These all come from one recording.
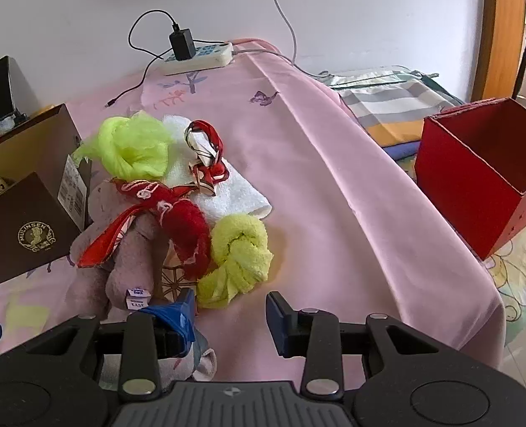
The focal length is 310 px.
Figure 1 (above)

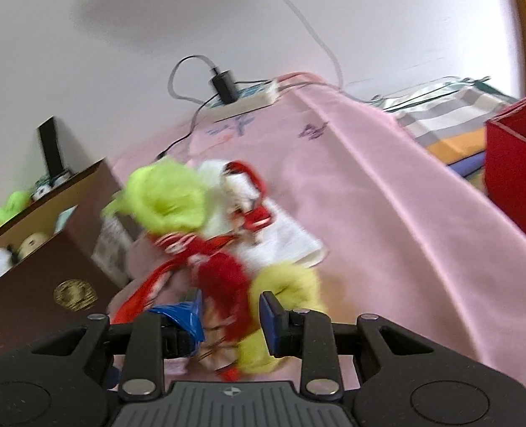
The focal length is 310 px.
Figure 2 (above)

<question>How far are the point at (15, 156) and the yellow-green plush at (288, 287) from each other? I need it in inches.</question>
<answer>I get 35.0 inches.</answer>
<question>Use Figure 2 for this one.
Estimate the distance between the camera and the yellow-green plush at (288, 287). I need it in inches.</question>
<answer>7.3 inches, roughly.</answer>
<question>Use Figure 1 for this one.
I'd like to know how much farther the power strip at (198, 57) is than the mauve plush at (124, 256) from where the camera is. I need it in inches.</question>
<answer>14.5 inches behind.</answer>
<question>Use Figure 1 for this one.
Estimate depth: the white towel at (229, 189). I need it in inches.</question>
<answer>Looks like 11.9 inches.</answer>
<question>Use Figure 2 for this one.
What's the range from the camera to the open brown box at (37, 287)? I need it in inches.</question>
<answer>Somewhere near 9.7 inches.</answer>
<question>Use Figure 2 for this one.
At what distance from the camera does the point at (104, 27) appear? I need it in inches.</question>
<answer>Its depth is about 22.5 inches.</answer>
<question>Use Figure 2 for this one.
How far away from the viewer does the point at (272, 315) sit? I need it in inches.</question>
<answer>Depth: 4.0 inches.</answer>
